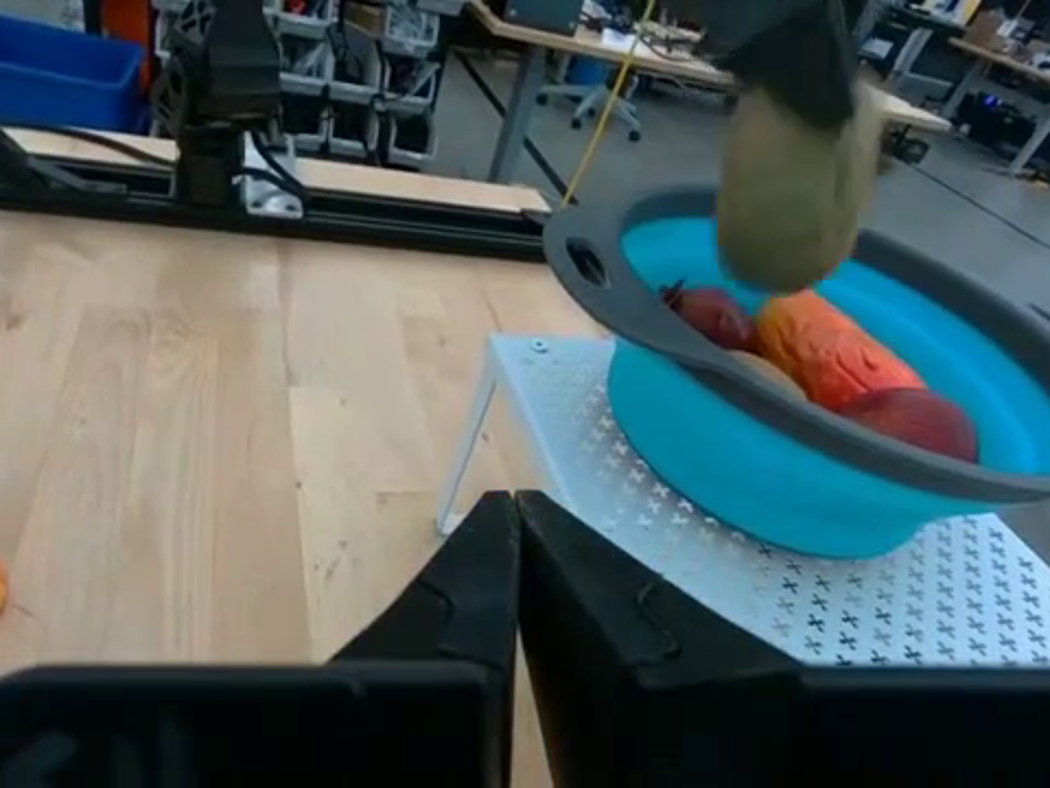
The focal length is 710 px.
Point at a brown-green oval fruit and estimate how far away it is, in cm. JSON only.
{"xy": [799, 167], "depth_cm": 22.7}
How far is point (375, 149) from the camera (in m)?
2.219
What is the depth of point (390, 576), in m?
0.391
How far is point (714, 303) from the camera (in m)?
0.317
